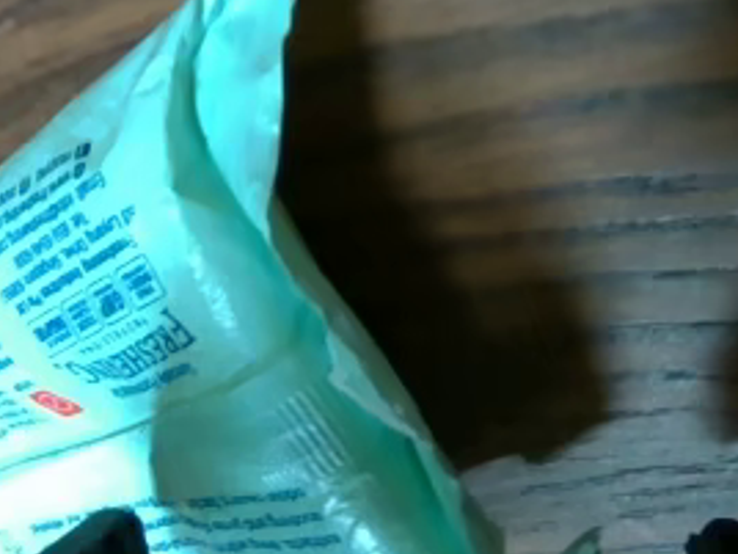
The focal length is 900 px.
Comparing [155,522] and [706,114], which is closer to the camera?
[706,114]

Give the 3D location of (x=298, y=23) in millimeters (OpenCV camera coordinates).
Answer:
(-7, -27, 96)

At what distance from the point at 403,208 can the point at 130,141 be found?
3.3 centimetres

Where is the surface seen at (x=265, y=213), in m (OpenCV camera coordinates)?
(-0.010, -0.006, 0.085)

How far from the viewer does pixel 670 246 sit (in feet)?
0.308

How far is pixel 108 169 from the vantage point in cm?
8.5

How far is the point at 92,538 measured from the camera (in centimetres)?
8.7

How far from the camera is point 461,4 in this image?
88mm

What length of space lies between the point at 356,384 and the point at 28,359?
40 mm

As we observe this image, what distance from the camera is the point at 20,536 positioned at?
12.3 centimetres

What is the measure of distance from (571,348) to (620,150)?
26mm

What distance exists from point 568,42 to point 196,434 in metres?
0.056

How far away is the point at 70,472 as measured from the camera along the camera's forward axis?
0.367 feet

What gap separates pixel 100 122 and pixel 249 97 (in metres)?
0.015

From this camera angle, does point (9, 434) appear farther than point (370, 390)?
Yes

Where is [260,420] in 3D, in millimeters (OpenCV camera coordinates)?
(-11, 14, 92)

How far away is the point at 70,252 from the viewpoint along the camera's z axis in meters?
0.091

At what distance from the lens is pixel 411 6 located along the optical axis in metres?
0.090

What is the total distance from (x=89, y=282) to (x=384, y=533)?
0.039 meters

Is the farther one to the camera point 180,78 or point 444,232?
point 444,232

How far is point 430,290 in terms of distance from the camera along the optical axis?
108 mm
